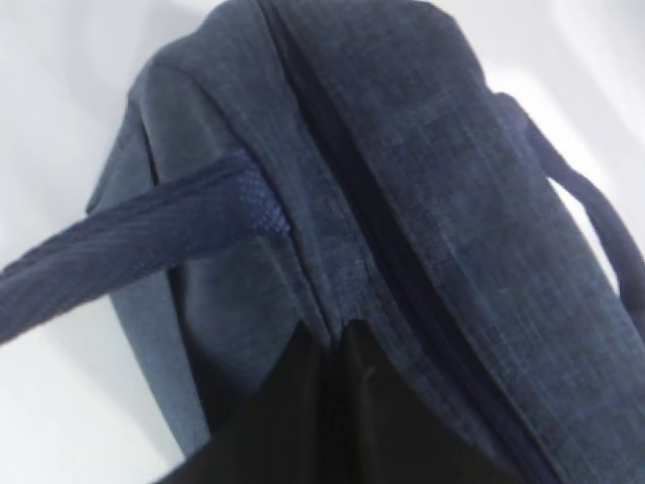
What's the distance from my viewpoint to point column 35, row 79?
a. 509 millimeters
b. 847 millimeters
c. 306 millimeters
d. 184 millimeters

c

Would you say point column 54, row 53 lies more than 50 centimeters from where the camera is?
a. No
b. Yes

a

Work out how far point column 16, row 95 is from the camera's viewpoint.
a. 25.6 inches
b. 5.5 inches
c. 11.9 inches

c

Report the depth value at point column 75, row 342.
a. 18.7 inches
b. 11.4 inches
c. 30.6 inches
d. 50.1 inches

b

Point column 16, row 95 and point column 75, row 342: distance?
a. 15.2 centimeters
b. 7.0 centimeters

a

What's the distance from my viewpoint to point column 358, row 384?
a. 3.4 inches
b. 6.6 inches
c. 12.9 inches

a

